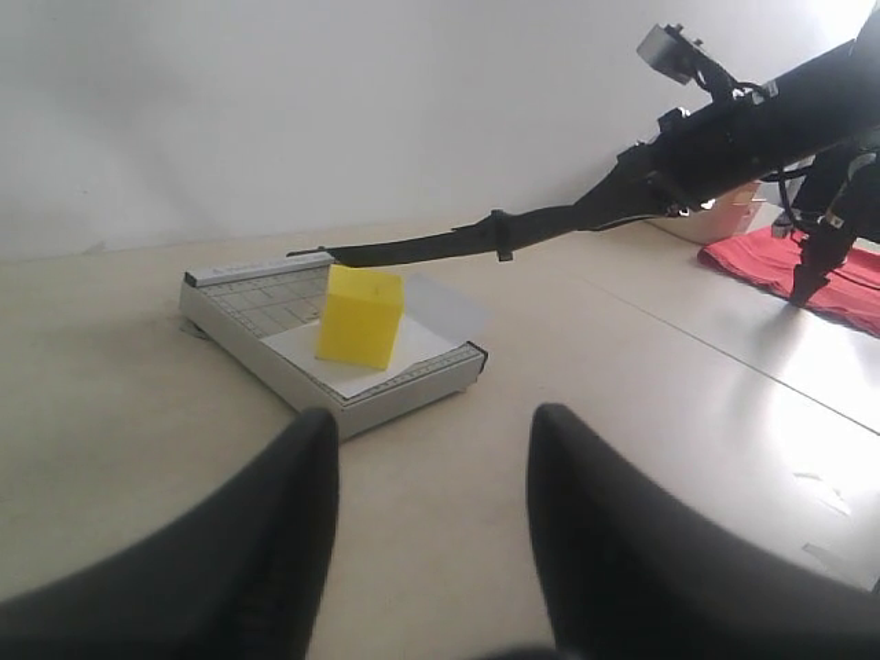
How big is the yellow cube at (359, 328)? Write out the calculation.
Real size ≈ 8.1 cm
Endpoints: (353, 363), (370, 269)
Size in pixels = √((370 - 353)² + (363 - 269)²) = 96 px
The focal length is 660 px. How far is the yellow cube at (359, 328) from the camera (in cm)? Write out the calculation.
Distance from the camera = focal length × real size / size in pixels = 660 × 8.1 / 96 = 55.7 cm
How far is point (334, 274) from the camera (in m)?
0.55
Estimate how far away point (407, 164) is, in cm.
95.4
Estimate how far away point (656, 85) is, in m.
1.38
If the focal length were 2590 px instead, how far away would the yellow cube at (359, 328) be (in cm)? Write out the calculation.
Distance from the camera = focal length × real size / size in pixels = 2590 × 8.1 / 96 = 218.5 cm
